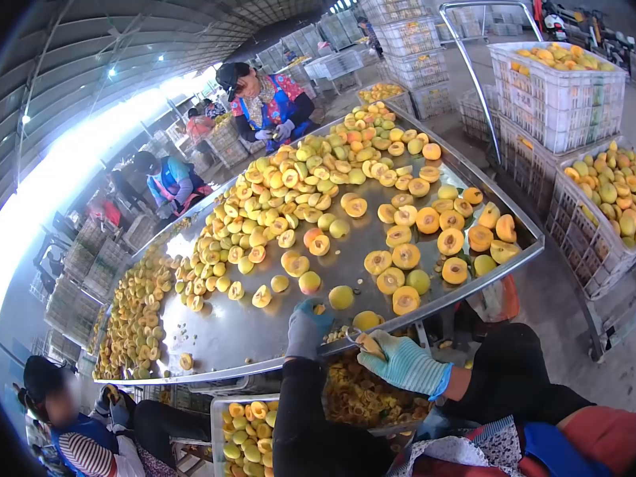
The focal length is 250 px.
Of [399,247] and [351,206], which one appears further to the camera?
[351,206]

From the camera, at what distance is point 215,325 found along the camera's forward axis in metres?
0.725

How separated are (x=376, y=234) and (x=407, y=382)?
16.46 inches

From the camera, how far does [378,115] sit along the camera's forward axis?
1.014 m

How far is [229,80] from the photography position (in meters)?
1.045

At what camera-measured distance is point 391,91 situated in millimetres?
1612

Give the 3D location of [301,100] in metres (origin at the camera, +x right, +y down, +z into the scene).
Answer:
(-0.118, -0.853, 1.351)

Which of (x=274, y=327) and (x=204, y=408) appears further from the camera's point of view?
(x=204, y=408)

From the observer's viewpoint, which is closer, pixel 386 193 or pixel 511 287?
pixel 511 287

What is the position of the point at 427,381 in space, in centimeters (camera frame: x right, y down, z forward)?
(14.9, 20.1, 27.3)

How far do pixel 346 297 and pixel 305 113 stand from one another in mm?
1283

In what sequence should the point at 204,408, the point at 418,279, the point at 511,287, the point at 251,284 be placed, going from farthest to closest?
1. the point at 204,408
2. the point at 251,284
3. the point at 511,287
4. the point at 418,279

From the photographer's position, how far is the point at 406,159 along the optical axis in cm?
80.5

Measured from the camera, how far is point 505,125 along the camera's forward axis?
2.096ft

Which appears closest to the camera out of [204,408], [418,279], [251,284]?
[418,279]

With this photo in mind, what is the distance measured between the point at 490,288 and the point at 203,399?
131.9cm

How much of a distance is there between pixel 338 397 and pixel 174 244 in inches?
52.34

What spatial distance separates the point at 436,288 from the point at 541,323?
578 millimetres

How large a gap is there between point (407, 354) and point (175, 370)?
795 millimetres

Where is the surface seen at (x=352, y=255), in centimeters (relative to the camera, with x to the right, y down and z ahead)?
(9.0, 4.4, 63.6)

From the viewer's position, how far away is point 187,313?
0.832m

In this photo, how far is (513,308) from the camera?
1.683 feet

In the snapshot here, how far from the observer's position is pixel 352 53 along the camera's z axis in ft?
8.361
